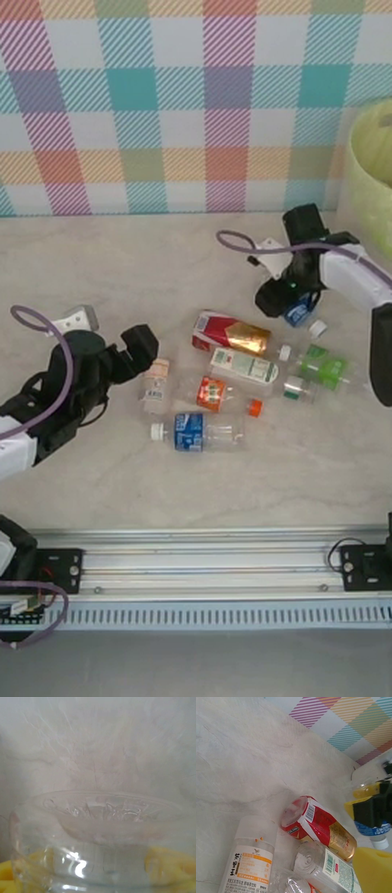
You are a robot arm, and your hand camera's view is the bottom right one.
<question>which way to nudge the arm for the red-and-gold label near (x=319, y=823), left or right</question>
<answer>right</answer>
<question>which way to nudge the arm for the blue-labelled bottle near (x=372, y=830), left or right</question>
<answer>right</answer>
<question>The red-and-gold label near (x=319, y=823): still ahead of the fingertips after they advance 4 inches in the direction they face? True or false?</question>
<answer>true</answer>
